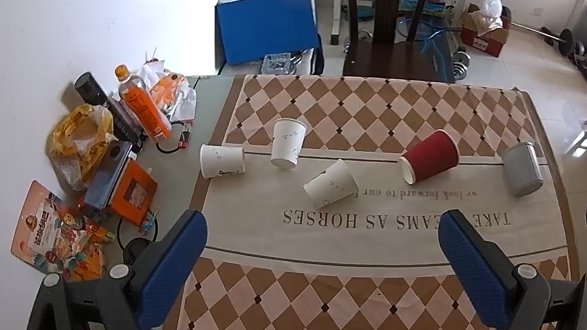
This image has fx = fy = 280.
- If the robot picked up the orange bottle, which horizontal direction would it need to carry it to reach the red cup near x=434, y=156?
- right
- the spot where the orange bottle near x=154, y=121 is: what camera-relative move (left/right, up/down, forward/back) gets the white cup near x=289, y=131 there? (Unit: cm)
- left: 33.4 cm, up: 2.3 cm, forward: 0.9 cm
- Quick check: is the white cup near x=289, y=131 less than 10 cm wide?
- yes
